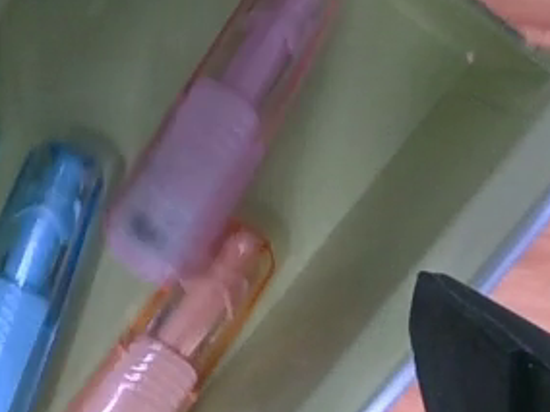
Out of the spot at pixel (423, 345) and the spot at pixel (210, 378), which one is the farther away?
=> the spot at pixel (210, 378)
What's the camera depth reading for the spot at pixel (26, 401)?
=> 216 mm
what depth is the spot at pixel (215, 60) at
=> 206 mm
